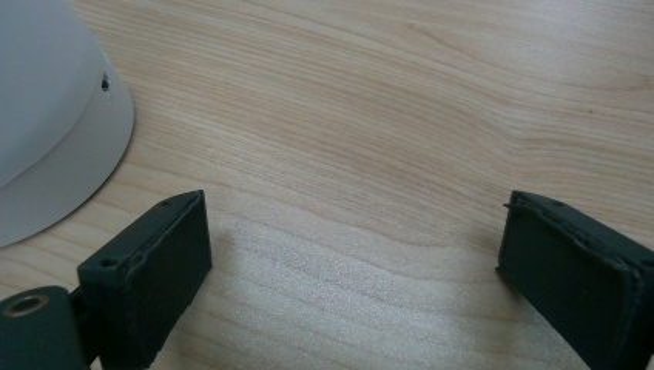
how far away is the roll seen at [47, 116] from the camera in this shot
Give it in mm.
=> 85 millimetres
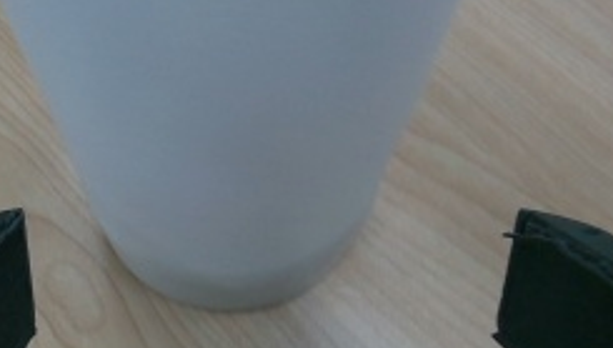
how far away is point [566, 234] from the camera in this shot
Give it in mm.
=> 87 millimetres
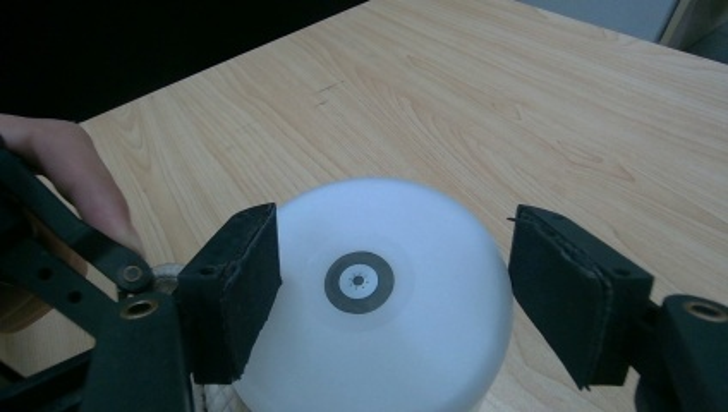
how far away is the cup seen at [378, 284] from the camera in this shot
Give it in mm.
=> 89 millimetres
